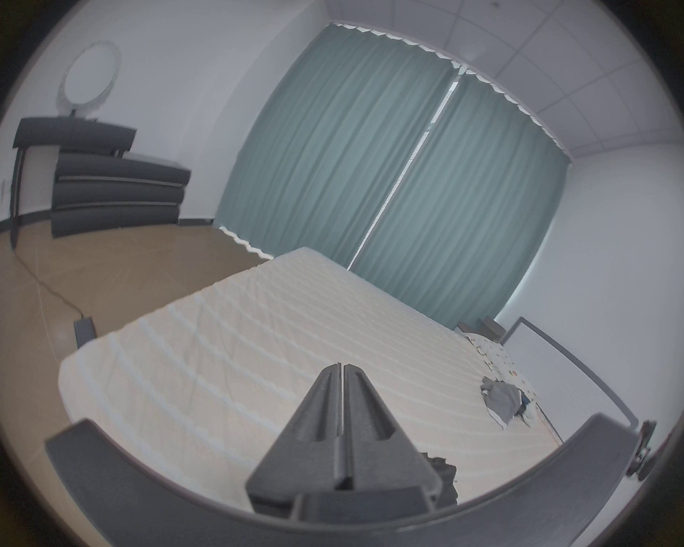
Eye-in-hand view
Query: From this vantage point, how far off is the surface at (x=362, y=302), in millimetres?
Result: 975
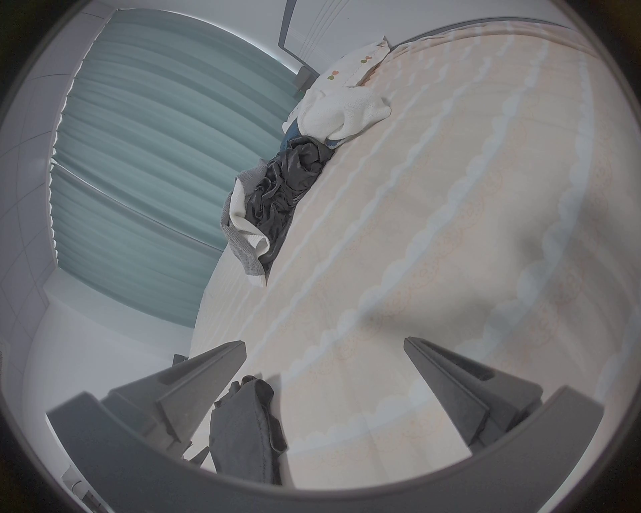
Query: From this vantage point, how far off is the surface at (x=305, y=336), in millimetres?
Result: 178
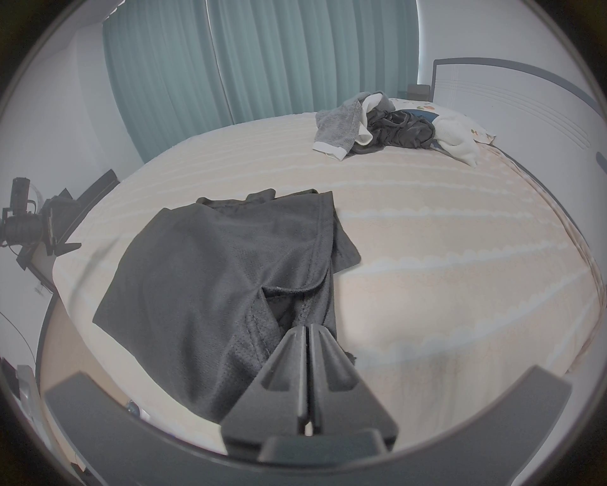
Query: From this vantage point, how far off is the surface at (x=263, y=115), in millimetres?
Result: 1275
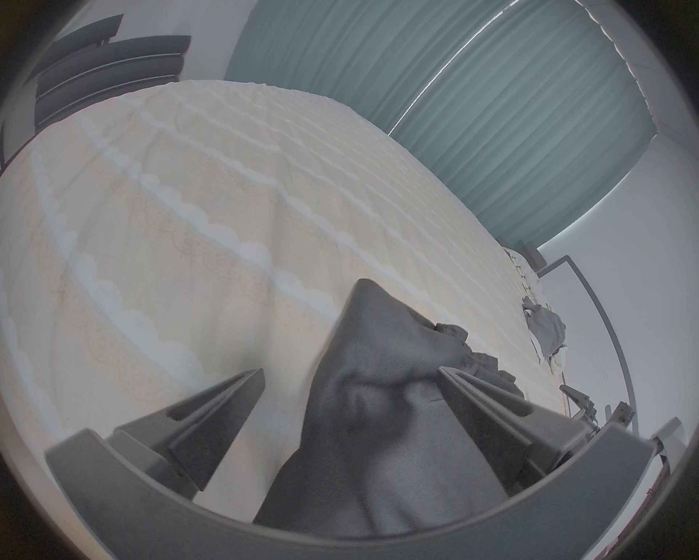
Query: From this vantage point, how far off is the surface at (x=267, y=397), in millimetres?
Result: 80
